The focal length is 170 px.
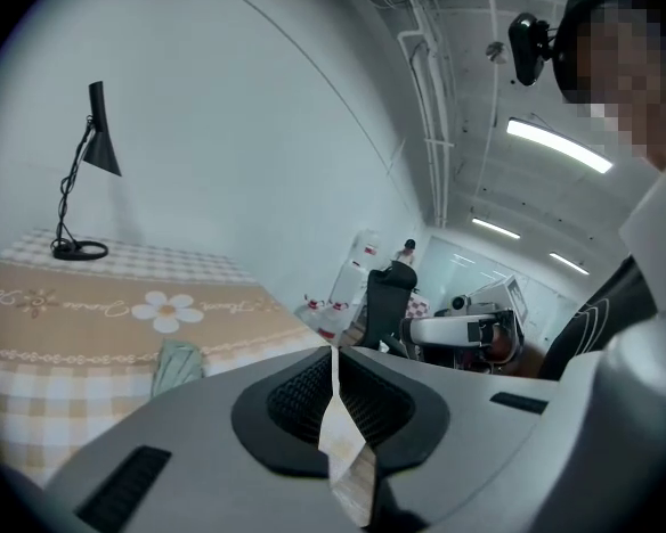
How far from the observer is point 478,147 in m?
1.996

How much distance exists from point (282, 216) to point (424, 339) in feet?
3.720

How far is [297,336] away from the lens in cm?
51.0

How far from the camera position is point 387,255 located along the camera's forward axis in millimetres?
2868

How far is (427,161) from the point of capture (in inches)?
102.14

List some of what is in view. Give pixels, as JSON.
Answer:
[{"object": "umbrella", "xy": [179, 366]}]

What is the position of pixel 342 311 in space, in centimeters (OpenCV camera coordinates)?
(8.6, 40.7, 152.5)

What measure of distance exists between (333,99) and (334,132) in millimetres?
242

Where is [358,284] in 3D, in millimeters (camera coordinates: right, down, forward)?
(274, 191, 1829)

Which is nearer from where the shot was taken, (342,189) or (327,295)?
(342,189)

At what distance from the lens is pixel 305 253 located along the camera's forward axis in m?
1.406

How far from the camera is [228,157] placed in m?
0.696

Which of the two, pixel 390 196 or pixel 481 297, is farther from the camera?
pixel 390 196

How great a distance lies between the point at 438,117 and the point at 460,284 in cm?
368.8

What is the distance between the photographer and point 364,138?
4.313 ft

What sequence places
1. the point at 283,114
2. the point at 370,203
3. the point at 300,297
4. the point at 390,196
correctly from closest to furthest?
the point at 283,114
the point at 300,297
the point at 370,203
the point at 390,196

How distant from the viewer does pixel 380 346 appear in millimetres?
1027

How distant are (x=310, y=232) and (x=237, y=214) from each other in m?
0.608
